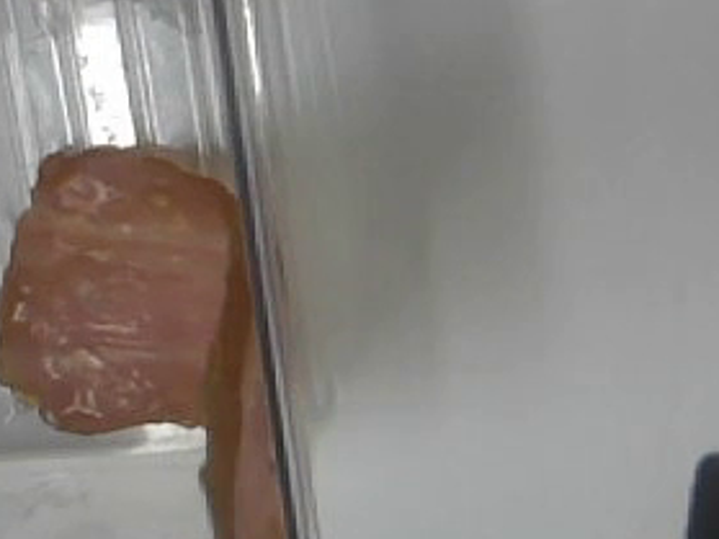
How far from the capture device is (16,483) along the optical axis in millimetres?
234

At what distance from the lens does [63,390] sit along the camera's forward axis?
0.724 ft

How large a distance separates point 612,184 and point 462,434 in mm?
49

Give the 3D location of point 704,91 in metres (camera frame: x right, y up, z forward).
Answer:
(0.052, 0.027, 0.204)

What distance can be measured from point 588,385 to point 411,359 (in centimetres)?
2.9

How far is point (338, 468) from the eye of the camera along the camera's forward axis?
22.6 cm

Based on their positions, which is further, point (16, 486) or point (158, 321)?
point (16, 486)

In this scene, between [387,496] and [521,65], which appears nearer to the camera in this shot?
[521,65]

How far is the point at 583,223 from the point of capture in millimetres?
211

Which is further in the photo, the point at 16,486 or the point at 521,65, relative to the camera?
the point at 16,486

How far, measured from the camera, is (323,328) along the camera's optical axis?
0.220 metres

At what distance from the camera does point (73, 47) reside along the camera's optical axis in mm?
212

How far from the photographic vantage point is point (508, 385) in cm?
21.9

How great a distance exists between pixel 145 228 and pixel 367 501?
0.062m

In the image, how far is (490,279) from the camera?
0.215m

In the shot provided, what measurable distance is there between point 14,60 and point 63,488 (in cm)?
7.8

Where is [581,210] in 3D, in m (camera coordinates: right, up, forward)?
(0.035, 0.009, 0.210)

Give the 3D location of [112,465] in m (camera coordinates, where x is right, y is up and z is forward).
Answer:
(-0.045, -0.036, 0.231)

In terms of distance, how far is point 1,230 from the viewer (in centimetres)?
22.2
